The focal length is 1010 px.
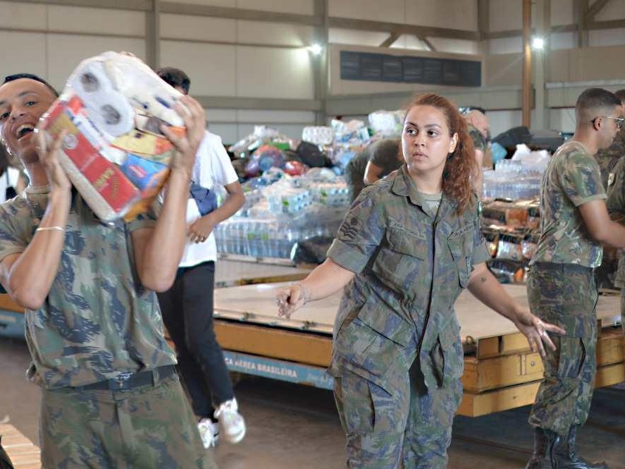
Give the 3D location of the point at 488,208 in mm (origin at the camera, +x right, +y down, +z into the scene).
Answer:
(1302, -193, 7447)

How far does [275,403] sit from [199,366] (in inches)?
59.4

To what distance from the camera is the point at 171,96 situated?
2.02m

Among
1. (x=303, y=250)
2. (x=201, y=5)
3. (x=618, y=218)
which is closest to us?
(x=618, y=218)

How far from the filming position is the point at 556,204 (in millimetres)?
4206

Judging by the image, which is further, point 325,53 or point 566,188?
point 325,53

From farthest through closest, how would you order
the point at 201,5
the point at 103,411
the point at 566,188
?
the point at 201,5, the point at 566,188, the point at 103,411

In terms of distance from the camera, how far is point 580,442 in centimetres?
495

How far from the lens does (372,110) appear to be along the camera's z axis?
2014 cm

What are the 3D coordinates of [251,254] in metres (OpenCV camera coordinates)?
(-0.51, 0.16, 8.44)

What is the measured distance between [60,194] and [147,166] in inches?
7.1

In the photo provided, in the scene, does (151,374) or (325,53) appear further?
(325,53)

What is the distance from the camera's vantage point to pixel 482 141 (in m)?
5.45

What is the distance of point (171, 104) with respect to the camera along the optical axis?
6.61 feet

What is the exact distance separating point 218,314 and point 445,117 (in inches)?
116

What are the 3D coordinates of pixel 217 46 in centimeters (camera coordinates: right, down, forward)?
(-188, -372, 2014)

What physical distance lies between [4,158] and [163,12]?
11610 millimetres

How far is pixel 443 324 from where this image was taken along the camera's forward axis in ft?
10.2

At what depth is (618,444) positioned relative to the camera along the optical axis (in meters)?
4.89

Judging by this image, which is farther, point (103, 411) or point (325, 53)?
point (325, 53)

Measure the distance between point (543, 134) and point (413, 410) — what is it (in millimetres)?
8996

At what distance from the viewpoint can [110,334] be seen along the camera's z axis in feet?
6.99

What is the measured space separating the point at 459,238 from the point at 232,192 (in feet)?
5.38
